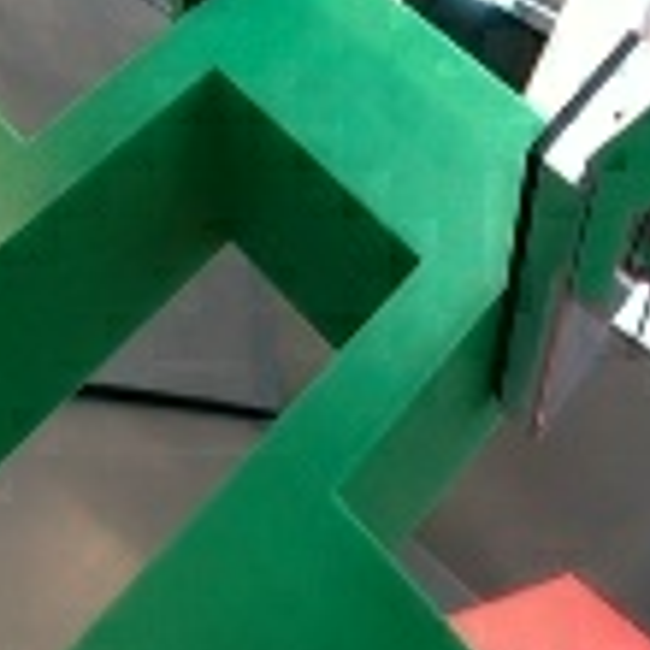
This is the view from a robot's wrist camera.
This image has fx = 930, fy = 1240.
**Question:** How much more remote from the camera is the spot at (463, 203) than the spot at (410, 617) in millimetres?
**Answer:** 38 mm

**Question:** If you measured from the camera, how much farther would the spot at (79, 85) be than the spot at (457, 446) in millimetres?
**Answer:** 331 mm

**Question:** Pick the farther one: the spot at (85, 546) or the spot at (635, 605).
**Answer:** the spot at (635, 605)

